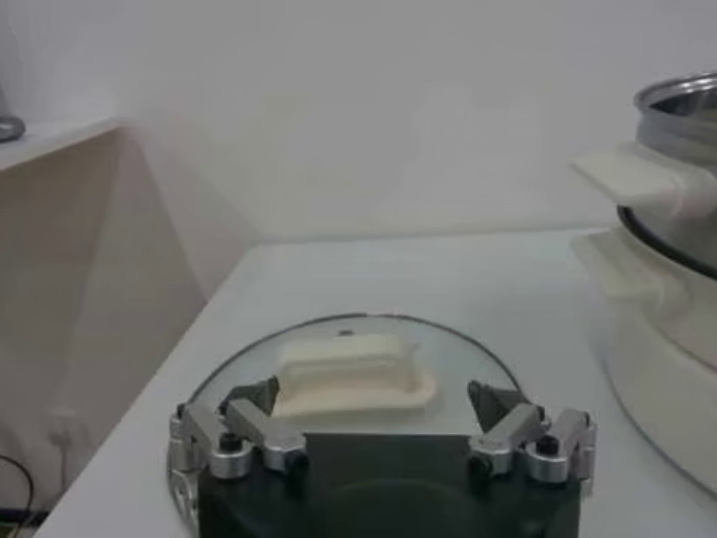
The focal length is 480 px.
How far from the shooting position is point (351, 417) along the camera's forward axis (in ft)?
1.20

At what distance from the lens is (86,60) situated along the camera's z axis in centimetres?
64.5

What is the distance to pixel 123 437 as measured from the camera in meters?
0.39

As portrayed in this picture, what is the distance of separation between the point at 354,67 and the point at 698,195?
0.47 metres

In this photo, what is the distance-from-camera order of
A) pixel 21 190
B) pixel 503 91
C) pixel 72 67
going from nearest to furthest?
1. pixel 503 91
2. pixel 72 67
3. pixel 21 190

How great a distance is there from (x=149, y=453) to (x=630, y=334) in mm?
370

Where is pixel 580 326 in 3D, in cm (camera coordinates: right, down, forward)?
(21.2, 5.5, 45.8)

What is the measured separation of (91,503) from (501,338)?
1.188 feet

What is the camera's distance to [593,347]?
42.7 centimetres

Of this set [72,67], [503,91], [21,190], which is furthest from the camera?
[21,190]

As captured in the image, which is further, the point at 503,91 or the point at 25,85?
the point at 25,85

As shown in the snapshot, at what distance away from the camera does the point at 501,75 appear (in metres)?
0.59

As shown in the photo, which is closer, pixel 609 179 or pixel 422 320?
pixel 609 179

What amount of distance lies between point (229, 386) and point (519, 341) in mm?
268

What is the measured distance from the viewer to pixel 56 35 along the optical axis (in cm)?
63.6

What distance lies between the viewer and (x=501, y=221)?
66.5 centimetres

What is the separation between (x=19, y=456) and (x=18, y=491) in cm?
12.3

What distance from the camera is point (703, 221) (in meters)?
0.24

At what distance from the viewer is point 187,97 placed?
64.8 cm

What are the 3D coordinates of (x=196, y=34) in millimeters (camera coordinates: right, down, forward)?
(-208, -300, 612)

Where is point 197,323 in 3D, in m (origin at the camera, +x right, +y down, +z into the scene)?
(-0.180, 0.061, 0.537)

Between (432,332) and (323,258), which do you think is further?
(323,258)

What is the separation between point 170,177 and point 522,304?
1.705 feet
